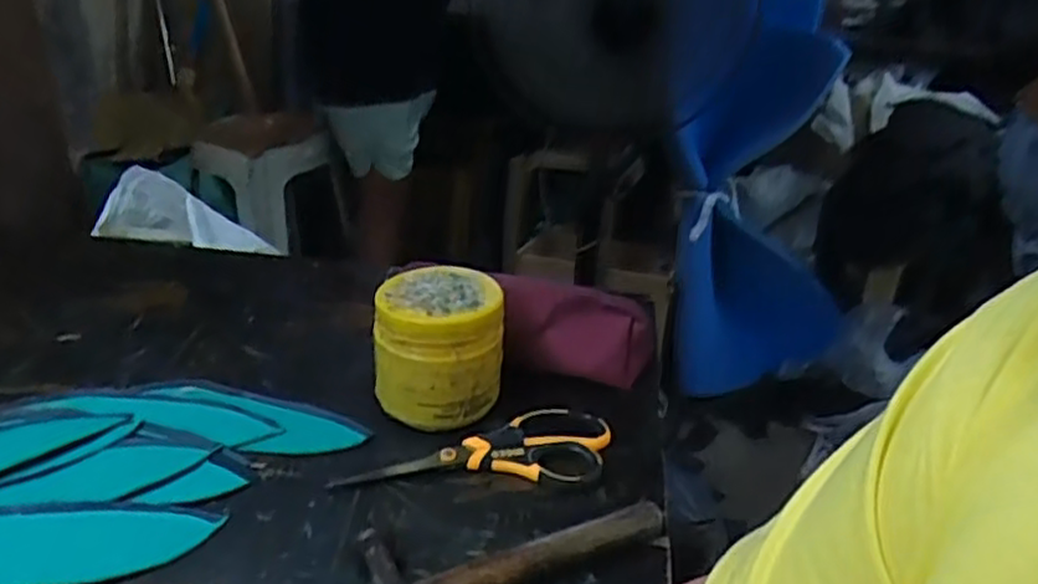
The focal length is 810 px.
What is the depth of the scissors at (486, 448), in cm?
58.7
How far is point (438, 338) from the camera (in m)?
0.572
